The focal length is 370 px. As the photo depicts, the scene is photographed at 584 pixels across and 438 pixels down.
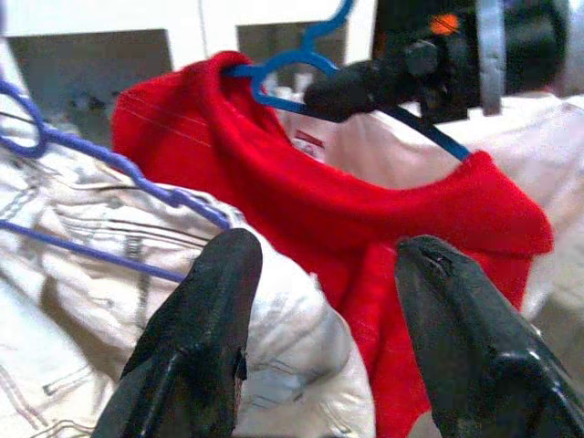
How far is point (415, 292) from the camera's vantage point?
3.37 inches

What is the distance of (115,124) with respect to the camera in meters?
0.330

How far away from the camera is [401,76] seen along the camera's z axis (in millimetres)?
206

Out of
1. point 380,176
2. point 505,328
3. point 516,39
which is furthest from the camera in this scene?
point 380,176

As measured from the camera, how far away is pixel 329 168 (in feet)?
0.837

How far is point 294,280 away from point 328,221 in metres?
0.087

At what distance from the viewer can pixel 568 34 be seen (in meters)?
0.172

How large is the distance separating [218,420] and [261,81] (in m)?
0.237

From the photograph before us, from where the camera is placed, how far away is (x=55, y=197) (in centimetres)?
21.2

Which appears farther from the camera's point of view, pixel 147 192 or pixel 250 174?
pixel 250 174

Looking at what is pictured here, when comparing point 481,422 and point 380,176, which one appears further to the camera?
point 380,176

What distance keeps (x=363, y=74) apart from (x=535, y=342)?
0.624 ft

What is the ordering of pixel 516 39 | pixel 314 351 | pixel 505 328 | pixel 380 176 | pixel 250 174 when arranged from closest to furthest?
pixel 505 328 < pixel 516 39 < pixel 314 351 < pixel 250 174 < pixel 380 176

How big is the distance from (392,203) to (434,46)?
3.75 inches

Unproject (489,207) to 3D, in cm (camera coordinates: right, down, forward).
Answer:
(12.2, -0.7, 23.3)

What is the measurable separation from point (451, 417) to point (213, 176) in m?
0.259

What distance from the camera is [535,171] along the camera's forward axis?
34.6 centimetres

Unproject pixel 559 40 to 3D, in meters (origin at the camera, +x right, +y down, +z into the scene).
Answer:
(0.125, -0.084, 0.174)

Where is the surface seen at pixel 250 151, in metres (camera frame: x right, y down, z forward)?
(-0.031, -0.047, 0.256)

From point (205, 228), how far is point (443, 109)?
0.146 meters

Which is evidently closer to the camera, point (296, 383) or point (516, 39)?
point (516, 39)

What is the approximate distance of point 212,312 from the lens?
6.5 cm

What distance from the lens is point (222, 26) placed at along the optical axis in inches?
26.21
